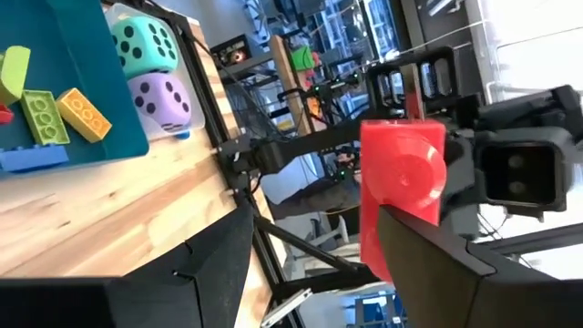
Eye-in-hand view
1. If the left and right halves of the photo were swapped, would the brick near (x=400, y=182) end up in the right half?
No.
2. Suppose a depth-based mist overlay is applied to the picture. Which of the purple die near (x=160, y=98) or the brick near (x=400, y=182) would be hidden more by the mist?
The purple die.
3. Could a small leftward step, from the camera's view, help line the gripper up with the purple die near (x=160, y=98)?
Yes.
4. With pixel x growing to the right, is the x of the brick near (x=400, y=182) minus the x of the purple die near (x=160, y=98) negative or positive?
Positive.
